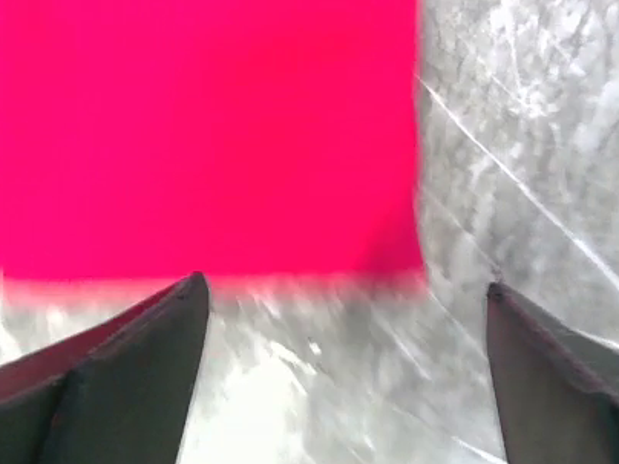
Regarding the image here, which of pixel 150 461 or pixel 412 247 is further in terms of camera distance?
pixel 412 247

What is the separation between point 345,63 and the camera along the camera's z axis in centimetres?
32.0

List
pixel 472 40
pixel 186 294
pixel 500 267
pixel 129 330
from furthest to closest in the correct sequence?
pixel 472 40
pixel 500 267
pixel 186 294
pixel 129 330

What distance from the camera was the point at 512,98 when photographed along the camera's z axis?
326 mm

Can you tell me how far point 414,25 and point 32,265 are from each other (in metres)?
0.243

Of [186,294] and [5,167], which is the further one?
[5,167]

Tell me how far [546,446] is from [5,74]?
13.42 inches

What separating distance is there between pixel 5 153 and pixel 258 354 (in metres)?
0.174

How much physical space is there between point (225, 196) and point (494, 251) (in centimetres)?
14.3

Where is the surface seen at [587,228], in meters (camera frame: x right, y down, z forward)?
(0.149, -0.002, 0.308)

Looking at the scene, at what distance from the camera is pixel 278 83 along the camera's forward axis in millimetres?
316

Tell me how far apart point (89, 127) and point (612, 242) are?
28.2 centimetres

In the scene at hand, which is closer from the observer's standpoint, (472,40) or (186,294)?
(186,294)

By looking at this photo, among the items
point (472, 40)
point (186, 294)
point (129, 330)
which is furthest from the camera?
point (472, 40)

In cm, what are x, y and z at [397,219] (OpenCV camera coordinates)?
(4.7, -0.6, 31.3)

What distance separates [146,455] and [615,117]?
0.304 m

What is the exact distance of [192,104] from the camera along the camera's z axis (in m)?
0.316

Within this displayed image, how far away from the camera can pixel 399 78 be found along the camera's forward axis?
0.325m

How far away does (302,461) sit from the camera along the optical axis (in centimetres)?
30.0

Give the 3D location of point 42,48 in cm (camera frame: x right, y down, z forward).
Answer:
(-14.1, -9.8, 33.0)

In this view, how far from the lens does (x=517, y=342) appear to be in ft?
0.382

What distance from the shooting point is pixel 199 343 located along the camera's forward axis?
0.151 meters

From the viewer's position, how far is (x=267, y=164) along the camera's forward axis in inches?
12.33
